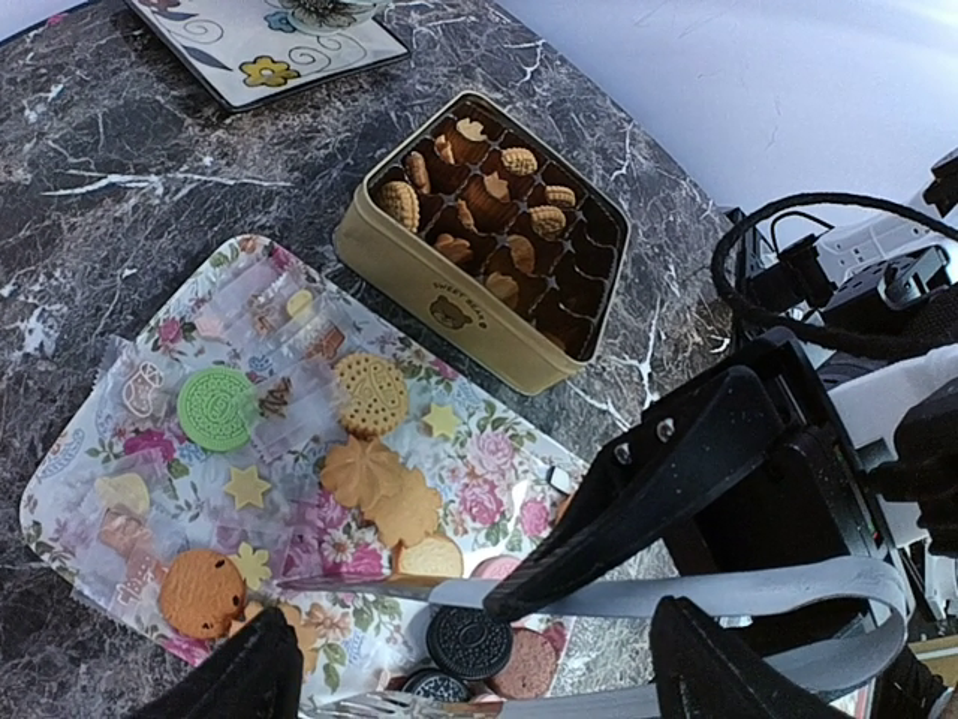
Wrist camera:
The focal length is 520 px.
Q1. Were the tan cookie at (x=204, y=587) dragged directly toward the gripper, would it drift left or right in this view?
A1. right

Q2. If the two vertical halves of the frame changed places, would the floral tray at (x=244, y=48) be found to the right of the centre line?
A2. yes

